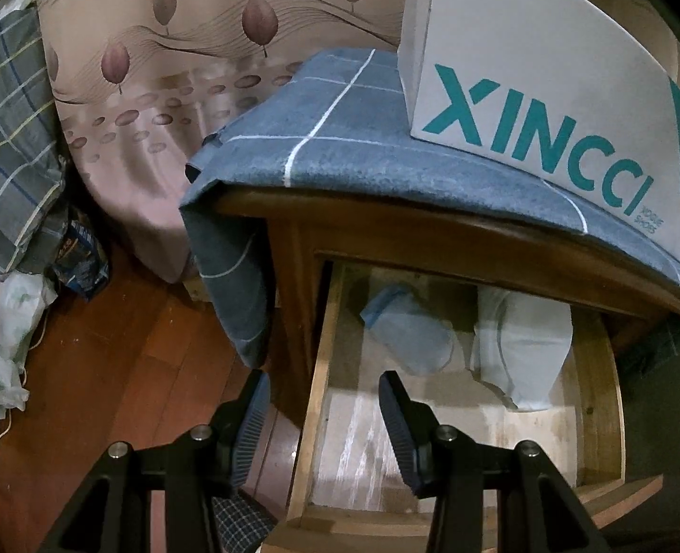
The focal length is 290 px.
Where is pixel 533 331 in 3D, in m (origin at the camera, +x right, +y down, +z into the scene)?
(0.229, 0.060, 0.285)

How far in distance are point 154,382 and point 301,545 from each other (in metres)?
0.575

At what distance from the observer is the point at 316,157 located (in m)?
0.107

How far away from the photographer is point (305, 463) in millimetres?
176

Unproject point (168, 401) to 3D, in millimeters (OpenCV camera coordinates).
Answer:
(-368, 265, 506)

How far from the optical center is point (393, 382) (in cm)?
10.9

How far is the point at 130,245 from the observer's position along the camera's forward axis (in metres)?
0.655

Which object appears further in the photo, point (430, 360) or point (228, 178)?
point (430, 360)

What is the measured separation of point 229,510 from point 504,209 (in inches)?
20.03

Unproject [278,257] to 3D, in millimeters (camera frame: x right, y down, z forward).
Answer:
(-45, -14, 209)

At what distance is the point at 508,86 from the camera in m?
0.103

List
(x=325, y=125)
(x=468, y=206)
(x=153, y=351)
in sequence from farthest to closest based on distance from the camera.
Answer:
(x=153, y=351) > (x=325, y=125) > (x=468, y=206)

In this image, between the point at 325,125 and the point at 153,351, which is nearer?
the point at 325,125

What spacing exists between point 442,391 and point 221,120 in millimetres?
511

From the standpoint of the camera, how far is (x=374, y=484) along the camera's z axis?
22.1 centimetres

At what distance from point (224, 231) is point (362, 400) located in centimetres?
20.7

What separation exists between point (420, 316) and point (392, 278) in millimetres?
90

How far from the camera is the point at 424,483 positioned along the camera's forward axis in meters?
0.062

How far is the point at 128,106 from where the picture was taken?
14.09 inches

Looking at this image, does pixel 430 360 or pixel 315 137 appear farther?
pixel 430 360

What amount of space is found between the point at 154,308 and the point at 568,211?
799 mm

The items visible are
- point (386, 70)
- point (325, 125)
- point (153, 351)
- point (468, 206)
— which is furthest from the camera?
point (153, 351)

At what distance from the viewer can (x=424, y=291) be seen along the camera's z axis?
0.359m
